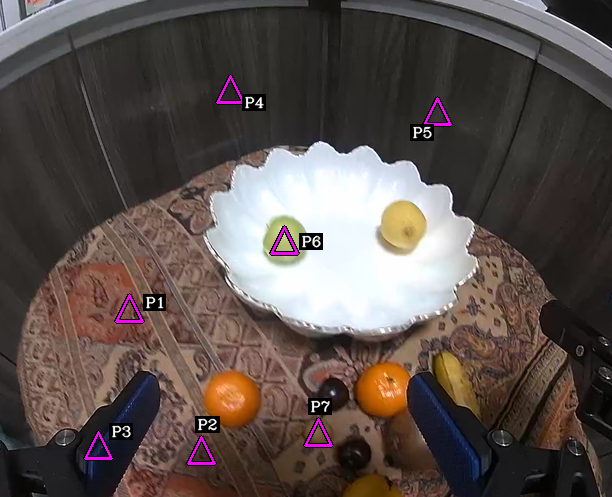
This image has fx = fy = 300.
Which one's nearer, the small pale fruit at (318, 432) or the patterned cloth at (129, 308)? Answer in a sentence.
The closer one is the small pale fruit.
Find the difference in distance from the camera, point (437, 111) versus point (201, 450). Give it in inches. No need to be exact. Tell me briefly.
Close to 9 inches.
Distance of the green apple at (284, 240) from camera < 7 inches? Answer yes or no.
No
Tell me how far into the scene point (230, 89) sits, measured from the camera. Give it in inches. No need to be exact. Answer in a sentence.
The camera is 18 inches from point (230, 89).
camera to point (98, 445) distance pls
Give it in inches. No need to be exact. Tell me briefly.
Close to 2 inches.
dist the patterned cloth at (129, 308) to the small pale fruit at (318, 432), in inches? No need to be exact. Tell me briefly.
Straight line: 9 inches.
